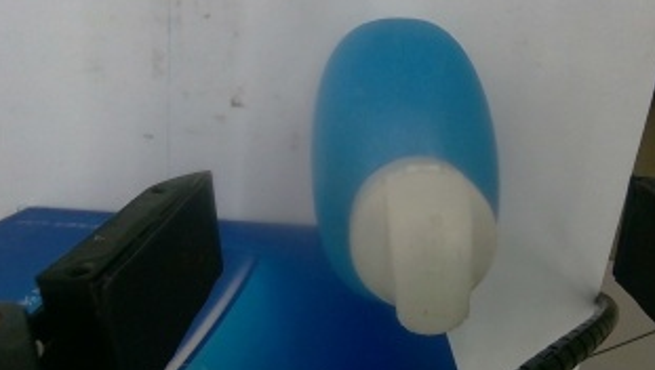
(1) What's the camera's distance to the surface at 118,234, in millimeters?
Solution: 76
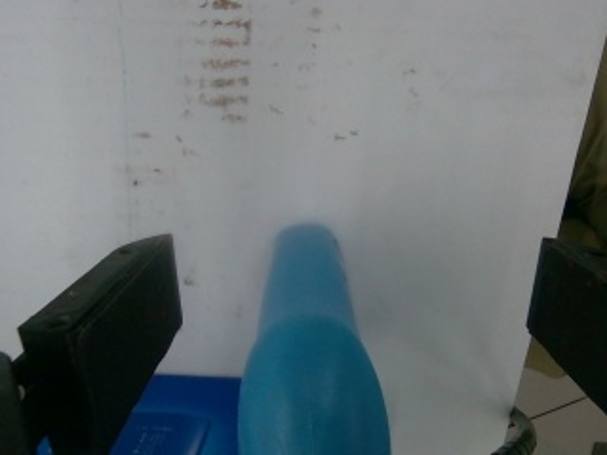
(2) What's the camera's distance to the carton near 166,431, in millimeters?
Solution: 260
